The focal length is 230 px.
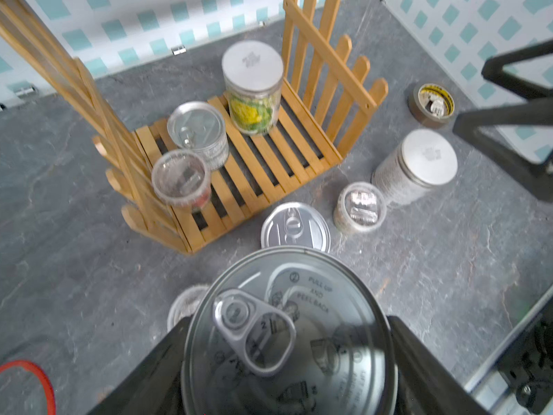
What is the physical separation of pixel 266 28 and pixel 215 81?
0.18 meters

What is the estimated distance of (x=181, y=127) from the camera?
1.043ft

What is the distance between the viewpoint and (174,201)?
27.9cm

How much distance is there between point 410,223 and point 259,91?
0.32m

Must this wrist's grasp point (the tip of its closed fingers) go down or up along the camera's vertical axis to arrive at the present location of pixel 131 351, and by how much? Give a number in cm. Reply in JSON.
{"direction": "down", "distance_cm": 12.3}

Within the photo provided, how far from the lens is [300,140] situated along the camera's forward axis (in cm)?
40.0

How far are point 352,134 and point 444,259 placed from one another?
0.821 ft

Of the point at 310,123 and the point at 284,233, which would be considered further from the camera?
the point at 310,123

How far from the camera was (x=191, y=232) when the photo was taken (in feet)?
1.10

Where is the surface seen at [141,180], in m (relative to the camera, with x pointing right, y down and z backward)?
(-0.152, -0.030, -0.270)

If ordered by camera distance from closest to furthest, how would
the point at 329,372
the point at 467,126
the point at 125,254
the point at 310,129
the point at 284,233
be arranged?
the point at 329,372 → the point at 467,126 → the point at 284,233 → the point at 125,254 → the point at 310,129

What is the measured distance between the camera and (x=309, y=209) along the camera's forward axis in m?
0.26

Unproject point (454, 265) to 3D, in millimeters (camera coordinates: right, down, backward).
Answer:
(297, 89, -375)

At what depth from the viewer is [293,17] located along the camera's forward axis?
333 mm

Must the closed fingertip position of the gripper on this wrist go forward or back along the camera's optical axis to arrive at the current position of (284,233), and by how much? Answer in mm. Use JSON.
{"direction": "forward", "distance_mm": 155}

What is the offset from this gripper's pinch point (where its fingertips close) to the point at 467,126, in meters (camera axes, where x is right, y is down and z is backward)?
(0.143, -0.106, -0.074)

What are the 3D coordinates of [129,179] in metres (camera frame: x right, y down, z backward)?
(-0.135, -0.025, -0.219)

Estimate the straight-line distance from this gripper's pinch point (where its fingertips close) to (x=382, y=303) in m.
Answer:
0.31

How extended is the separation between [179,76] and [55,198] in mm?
277

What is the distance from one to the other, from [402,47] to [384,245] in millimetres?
455

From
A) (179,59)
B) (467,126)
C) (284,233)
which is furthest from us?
(179,59)

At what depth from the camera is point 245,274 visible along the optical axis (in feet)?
0.30

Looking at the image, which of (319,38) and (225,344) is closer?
(225,344)

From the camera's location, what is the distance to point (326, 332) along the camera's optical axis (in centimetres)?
8.6

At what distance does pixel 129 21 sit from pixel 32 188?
12.13 inches

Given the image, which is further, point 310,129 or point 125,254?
point 310,129

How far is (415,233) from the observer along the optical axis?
387mm
